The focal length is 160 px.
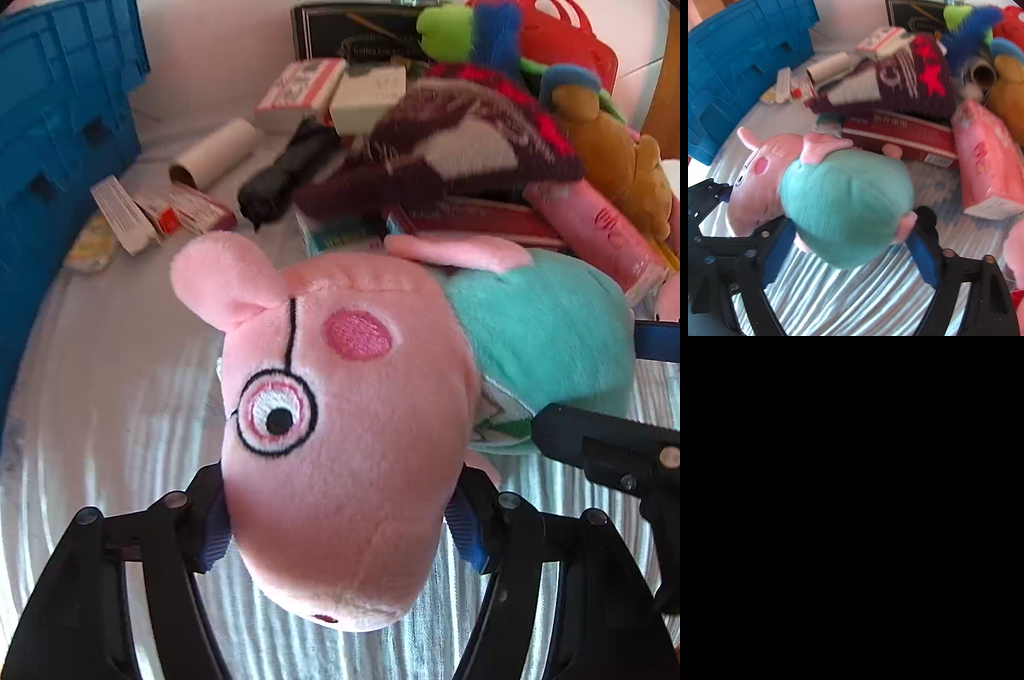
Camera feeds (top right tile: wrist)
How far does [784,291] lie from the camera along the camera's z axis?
5.16 inches

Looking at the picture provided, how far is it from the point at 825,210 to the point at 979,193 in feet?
0.393

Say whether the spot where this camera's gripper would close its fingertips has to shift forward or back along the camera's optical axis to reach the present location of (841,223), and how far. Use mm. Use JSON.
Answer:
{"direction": "back", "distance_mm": 37}

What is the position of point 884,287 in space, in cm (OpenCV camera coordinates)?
(3.0, 11.7, 12.4)

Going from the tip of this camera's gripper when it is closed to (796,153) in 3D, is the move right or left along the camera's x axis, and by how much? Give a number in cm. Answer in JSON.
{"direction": "left", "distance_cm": 4.1}

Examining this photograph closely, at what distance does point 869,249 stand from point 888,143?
0.106 meters

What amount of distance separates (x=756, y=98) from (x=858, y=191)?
423 millimetres

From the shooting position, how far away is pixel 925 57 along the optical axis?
0.103 meters

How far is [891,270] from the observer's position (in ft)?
0.433

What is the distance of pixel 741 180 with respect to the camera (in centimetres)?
12.0

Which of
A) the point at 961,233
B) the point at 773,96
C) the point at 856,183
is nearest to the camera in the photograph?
the point at 856,183

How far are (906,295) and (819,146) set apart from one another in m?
0.160

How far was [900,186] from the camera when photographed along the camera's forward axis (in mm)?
99

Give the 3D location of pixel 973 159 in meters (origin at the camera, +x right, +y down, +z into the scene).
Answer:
(0.106, -0.009, 0.116)

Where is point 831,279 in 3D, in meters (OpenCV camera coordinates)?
(-0.025, 0.116, 0.136)

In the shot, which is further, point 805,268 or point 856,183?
point 805,268

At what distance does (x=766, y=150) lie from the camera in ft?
0.417

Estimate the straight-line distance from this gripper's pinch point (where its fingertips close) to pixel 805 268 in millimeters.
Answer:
86

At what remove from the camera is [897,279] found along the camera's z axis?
0.415 ft

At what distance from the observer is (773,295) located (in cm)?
12.8

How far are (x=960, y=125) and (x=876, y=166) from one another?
119 millimetres

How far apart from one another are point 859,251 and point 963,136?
143mm

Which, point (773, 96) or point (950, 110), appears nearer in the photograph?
point (950, 110)

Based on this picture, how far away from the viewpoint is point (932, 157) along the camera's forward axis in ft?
0.531

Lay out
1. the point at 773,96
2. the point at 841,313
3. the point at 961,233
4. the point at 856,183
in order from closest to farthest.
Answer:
the point at 856,183, the point at 841,313, the point at 961,233, the point at 773,96

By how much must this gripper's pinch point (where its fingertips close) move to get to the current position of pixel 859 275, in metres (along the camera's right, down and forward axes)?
(0.008, 0.064, 0.008)

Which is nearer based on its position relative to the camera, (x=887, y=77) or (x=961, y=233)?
(x=887, y=77)
